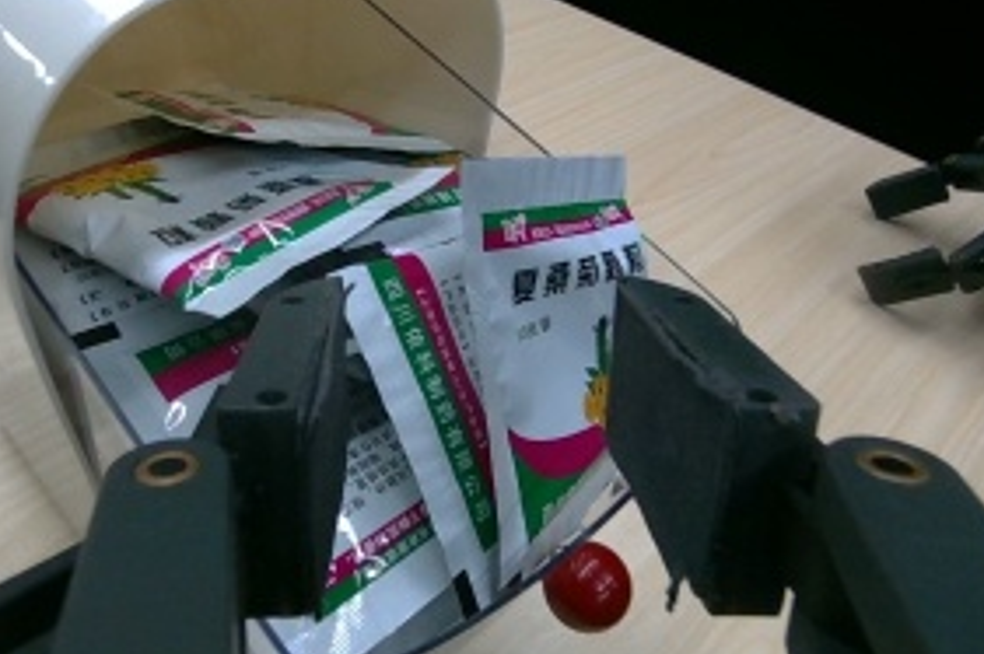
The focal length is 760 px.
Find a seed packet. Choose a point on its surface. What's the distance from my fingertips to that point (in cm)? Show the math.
Where the fingertips would meet: pixel (485, 334), depth: about 11.4 cm
Seed packet: pixel (551, 239), depth: about 15.4 cm
Forward = object depth - fingertip depth = 15.4 - 11.4 = 4.0 cm
Right of the fingertips: about 1.7 cm
Down from the fingertips: about -1.6 cm
Straight-line distance = sqrt(forward^2 + right^2 + down^2) = sqrt(4.0^2 + 1.7^2 + (-1.6)^2) = 4.6 cm
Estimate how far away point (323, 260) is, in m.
0.144
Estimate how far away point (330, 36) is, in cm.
23.7
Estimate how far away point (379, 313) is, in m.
0.141
